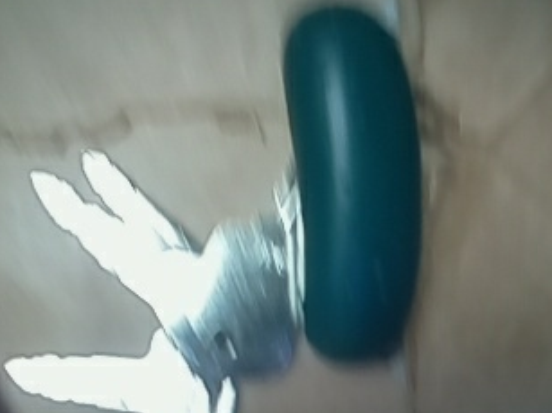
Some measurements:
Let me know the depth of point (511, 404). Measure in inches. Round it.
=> Its depth is about 5 in.
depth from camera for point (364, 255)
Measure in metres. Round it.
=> It's 0.11 m away.
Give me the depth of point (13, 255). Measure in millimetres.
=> Point (13, 255) sits about 132 mm away.
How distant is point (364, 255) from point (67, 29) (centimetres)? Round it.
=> Close to 8 cm.
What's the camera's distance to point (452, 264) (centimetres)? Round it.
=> Close to 13 cm.
